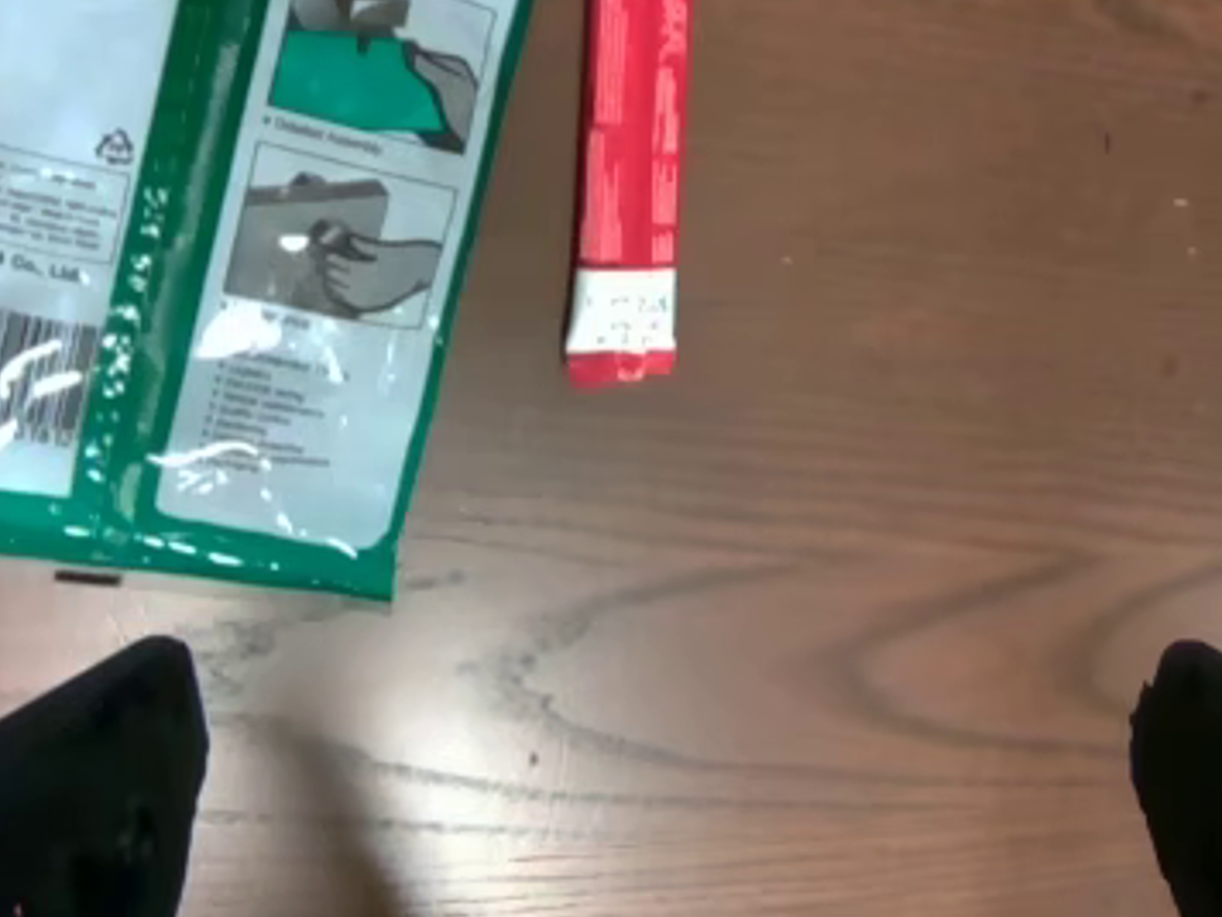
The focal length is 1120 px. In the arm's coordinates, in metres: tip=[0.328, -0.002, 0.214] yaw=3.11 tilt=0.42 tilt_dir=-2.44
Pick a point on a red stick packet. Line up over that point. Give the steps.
Red stick packet: pixel (629, 87)
Spot straight below the gripper: (405, 299)
Error right in the image ≈ 0.061 m
Error up in the image ≈ 0.055 m
Image right, in the arm's axes = (cos(yaw), sin(yaw)) = (cos(3.11), sin(3.11)) = (-1.000, 0.032)
Image up, in the arm's axes = (-sin(yaw), cos(yaw)) = (-0.032, -1.000)
Move = error right × image right + error up × image up = 0.061 × (-1.000, 0.032) + 0.055 × (-0.032, -1.000) = (-0.063, -0.053) m
Target = tip + move = (0.328, -0.002) + (-0.063, -0.053) = (0.265, -0.055) m
Distance to move = √((-0.063)² + (-0.053)²) = 0.082 m
Lined up already (within 0.02 m)? 0.082 ≥ 0.02, so no
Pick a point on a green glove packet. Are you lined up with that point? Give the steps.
Green glove packet: pixel (169, 101)
Spot straight below the gripper: (405, 299)
Error right in the image ≈ -0.054 m
Error up in the image ≈ 0.050 m
Image right, in the arm's axes = (cos(yaw), sin(yaw)) = (cos(3.11), sin(3.11)) = (-1.000, 0.032)
Image up, in the arm's axes = (-sin(yaw), cos(yaw)) = (-0.032, -1.000)
Move = error right × image right + error up × image up = -0.054 × (-1.000, 0.032) + 0.050 × (-0.032, -1.000) = (0.052, -0.052) m
Target = tip + move = (0.328, -0.002) + (0.052, -0.052) = (0.380, -0.054) m
Distance to move = √(0.052² + (-0.052)²) = 0.074 m
Lined up (within 0.02 m)? 0.074 ≥ 0.02, so no
